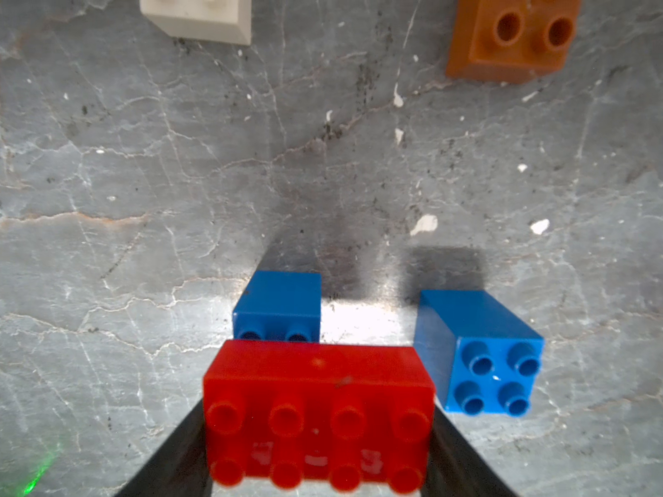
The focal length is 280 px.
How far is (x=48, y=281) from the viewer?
5.13 inches

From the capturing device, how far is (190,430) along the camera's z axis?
0.076 metres

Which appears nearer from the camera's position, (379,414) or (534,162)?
(379,414)

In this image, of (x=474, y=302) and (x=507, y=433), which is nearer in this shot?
(x=474, y=302)

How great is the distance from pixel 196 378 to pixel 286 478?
93mm

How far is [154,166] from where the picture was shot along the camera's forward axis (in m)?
0.118

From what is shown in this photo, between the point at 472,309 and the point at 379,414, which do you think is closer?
the point at 379,414

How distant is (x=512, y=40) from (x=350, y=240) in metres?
0.085

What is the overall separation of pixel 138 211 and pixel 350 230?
9.7cm

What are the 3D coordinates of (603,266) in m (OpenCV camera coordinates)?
(0.128, 0.008, 0.137)

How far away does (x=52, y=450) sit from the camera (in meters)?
0.160

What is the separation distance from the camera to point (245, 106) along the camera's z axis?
113 mm

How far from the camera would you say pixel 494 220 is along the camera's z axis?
0.129m

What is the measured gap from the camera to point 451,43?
110 millimetres

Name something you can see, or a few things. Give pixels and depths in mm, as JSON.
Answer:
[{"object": "blue brick", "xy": [277, 303], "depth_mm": 103}, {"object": "long red lego brick", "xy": [318, 387], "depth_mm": 76}]

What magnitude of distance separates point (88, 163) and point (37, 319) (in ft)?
0.276

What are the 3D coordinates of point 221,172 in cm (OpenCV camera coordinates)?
(-4.8, -3.1, 11.9)

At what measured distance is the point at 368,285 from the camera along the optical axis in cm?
13.6
